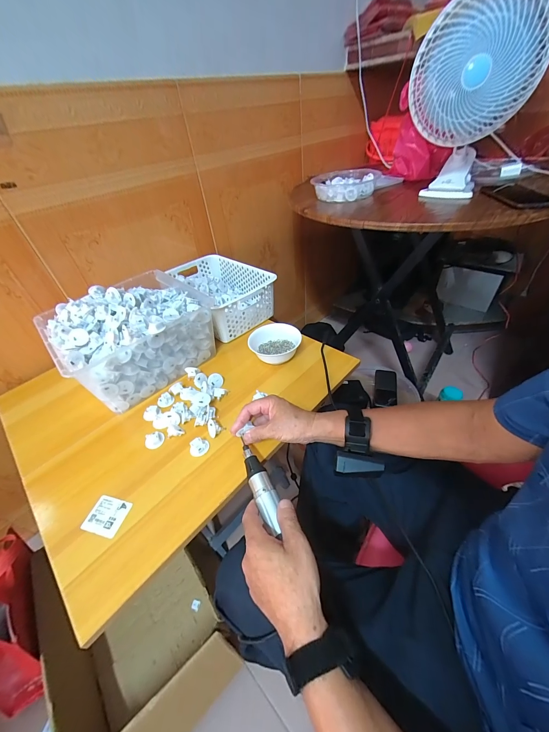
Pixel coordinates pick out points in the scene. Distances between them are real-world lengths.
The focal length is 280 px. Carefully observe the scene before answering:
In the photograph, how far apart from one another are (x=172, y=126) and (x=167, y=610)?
1147mm

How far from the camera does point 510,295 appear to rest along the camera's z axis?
45.37 inches

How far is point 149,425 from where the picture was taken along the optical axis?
0.525 m

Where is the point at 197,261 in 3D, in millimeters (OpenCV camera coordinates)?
(-221, -302, 801)

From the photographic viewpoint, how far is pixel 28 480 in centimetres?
45.7

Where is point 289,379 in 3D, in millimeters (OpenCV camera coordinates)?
(31, 29, 586)

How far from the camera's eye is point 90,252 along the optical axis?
2.152 feet

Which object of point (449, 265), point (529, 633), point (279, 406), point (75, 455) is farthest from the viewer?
point (449, 265)

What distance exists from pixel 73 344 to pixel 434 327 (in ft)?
4.437

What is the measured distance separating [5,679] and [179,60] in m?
1.527

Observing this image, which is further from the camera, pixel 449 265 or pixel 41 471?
pixel 449 265

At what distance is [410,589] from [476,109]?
791 mm

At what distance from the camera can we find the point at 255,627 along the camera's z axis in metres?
0.327

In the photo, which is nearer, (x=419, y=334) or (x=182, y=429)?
(x=182, y=429)

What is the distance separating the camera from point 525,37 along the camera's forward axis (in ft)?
1.504

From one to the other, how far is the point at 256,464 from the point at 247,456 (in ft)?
0.079

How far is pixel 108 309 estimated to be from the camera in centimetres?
55.7

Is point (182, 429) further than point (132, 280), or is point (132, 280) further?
point (132, 280)

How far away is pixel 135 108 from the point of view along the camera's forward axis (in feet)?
1.910

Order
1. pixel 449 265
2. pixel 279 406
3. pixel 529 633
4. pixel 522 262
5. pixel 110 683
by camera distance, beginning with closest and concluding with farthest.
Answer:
1. pixel 529 633
2. pixel 279 406
3. pixel 110 683
4. pixel 522 262
5. pixel 449 265

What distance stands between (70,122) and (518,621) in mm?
970

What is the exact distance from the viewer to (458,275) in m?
1.227

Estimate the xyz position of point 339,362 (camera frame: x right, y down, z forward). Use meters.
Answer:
(0.142, -0.007, 0.604)
